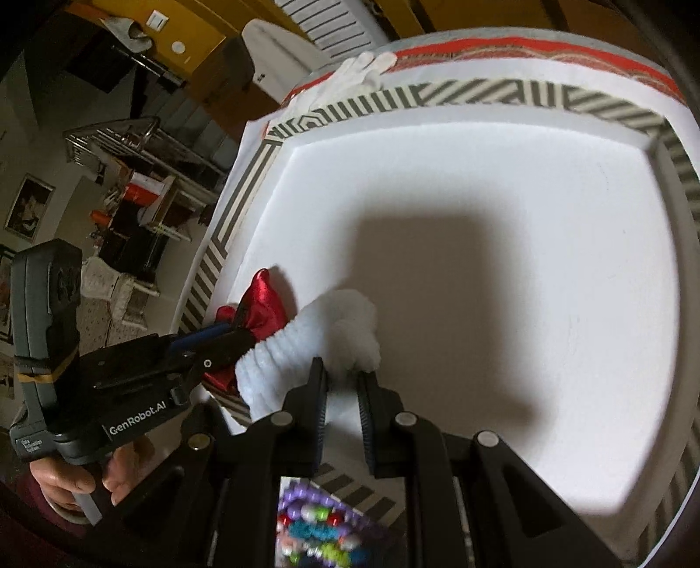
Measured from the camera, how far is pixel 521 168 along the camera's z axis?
0.357 feet

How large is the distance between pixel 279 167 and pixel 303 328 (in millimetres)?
172

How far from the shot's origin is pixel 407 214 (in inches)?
5.62

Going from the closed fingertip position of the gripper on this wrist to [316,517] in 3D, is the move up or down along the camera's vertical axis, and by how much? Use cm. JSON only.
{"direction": "down", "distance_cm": 8.2}

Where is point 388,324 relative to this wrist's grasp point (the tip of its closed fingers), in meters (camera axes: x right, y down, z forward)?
(0.024, -0.024, 0.001)

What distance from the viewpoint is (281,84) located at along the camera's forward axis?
23.98 inches

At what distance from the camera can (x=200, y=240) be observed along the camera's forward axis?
7.112ft

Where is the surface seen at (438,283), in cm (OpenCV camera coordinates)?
(4.8, -0.7, 12.3)

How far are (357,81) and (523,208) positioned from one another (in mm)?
235

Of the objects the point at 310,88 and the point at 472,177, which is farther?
the point at 310,88

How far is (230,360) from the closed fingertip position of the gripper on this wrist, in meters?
0.075

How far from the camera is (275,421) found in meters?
0.074

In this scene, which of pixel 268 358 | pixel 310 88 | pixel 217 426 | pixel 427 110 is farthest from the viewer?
pixel 310 88

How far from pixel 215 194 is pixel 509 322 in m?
2.316

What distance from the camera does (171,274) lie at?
237.1 centimetres

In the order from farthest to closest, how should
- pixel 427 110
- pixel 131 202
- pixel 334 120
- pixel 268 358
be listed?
pixel 131 202 → pixel 334 120 → pixel 427 110 → pixel 268 358

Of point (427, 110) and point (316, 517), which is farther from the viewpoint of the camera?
point (427, 110)

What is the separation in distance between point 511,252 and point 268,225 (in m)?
0.181

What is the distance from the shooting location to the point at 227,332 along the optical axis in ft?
0.573

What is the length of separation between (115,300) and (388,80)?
3104 mm

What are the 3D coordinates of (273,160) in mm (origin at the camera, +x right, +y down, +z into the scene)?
(-59, -127, 217)

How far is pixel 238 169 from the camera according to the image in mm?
329

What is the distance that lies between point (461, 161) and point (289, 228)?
130mm

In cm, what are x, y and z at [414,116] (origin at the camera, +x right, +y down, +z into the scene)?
(5.5, -13.2, 15.5)

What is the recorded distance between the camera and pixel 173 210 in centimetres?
249.1

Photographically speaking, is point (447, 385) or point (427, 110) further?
point (427, 110)

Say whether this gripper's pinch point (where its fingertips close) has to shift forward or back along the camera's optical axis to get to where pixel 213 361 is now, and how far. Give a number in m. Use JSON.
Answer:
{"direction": "forward", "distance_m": 0.020}
